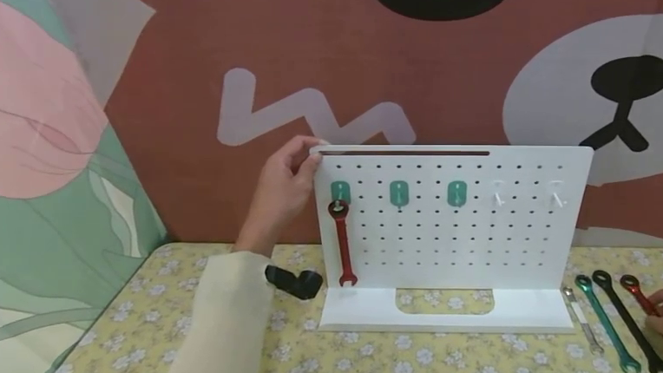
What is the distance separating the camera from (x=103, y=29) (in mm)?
595

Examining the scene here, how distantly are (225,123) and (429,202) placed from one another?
327 mm

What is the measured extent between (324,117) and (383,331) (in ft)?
1.14

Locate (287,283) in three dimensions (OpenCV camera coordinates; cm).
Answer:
(-4.2, 10.8, 44.1)

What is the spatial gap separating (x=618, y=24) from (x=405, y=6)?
0.877 ft

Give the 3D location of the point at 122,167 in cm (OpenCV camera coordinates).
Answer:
(-31.7, -3.6, 71.4)

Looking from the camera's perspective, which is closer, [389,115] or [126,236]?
[389,115]

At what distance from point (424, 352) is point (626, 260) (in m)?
0.39

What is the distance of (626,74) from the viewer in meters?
0.47

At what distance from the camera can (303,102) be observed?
0.59 m

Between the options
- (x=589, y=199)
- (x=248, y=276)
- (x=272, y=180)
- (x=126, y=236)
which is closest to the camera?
(x=248, y=276)

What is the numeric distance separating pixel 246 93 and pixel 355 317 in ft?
1.27

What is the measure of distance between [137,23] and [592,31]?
22.76 inches

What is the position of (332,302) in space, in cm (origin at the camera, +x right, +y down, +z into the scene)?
(0.4, 19.5, 65.0)

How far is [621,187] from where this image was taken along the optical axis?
23.94 inches

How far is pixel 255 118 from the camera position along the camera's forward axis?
63.0cm

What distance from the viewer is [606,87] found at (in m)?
0.49

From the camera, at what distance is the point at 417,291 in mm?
640

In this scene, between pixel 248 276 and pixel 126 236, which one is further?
pixel 126 236

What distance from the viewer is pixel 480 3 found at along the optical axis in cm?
45.8

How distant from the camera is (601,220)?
0.65 m

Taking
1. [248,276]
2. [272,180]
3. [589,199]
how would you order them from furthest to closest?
[589,199] > [272,180] > [248,276]

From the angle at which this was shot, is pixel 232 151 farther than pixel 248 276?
Yes
